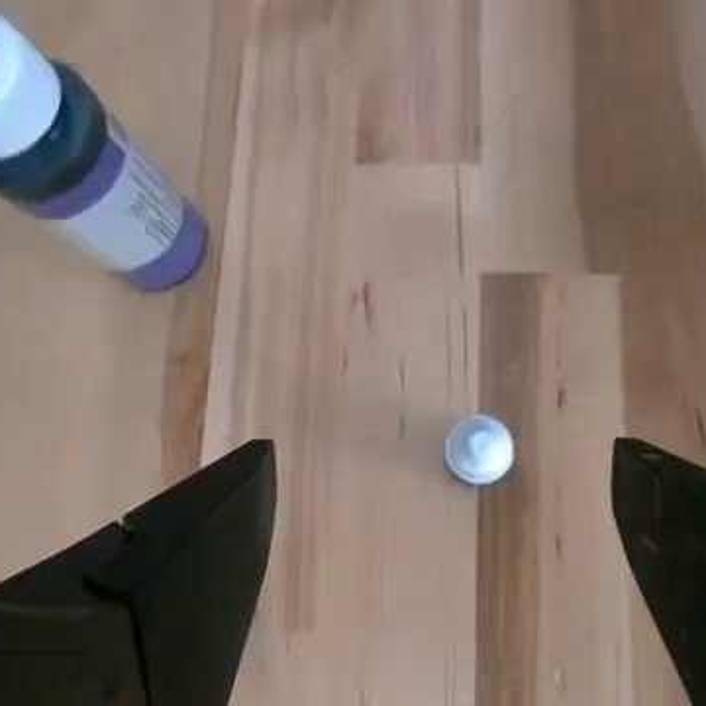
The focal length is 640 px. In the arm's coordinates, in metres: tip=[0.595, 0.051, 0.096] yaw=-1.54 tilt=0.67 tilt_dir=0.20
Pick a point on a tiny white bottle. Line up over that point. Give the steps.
Tiny white bottle: pixel (479, 452)
Going straight down, the gripper lands at: (466, 501)
Gap right in the image ≈ 0.005 m
Gap up in the image ≈ 0.009 m
Image right, in the arm's axes = (cos(yaw), sin(yaw)) = (cos(-1.54), sin(-1.54)) = (0.031, -1.000)
Image up, in the arm's axes = (-sin(yaw), cos(yaw)) = (1.000, 0.031)
Move = gap right × image right + gap up × image up = 0.005 × (0.031, -1.000) + 0.009 × (1.000, 0.031) = (0.009, -0.005) m
New position = tip + move = (0.595, 0.051) + (0.009, -0.005) = (0.604, 0.046) m
Distance to move = √(0.009² + (-0.005)²) = 0.010 m
Lined up before the move (within 0.02 m)? 0.010 < 0.02, so yes
